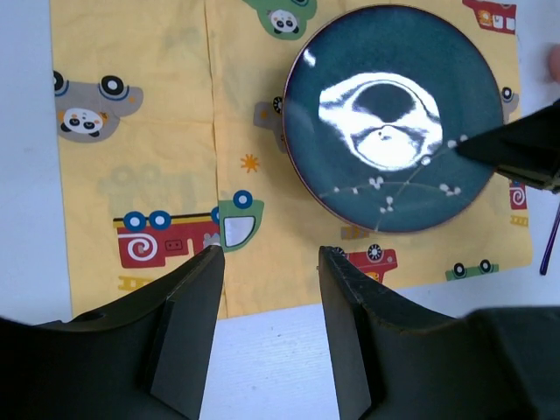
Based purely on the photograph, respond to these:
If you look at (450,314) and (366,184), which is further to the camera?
(450,314)

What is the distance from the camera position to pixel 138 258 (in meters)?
0.302

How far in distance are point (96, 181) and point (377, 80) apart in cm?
27.4

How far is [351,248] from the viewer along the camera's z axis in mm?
378

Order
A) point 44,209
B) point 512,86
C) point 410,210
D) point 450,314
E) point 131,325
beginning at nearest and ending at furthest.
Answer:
point 131,325
point 44,209
point 410,210
point 450,314
point 512,86

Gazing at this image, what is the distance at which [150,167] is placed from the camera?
306 millimetres

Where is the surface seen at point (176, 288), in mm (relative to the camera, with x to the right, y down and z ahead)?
(-29, 20, 94)

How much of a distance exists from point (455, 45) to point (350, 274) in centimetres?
32.1

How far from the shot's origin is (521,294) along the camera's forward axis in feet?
1.554

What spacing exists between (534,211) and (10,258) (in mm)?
615

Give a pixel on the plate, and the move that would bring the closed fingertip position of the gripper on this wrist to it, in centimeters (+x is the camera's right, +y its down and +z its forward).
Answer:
(394, 118), offset (11.5, -11.1, 18.4)

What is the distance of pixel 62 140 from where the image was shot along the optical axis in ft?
0.928

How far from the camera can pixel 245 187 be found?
1.098ft

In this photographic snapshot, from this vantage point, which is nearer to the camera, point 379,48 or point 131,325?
point 131,325

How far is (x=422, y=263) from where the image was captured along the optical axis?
41.2cm

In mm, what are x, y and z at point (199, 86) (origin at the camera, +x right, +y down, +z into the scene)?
(-79, -121, 321)

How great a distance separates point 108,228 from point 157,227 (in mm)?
41

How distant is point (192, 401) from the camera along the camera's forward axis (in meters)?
0.101
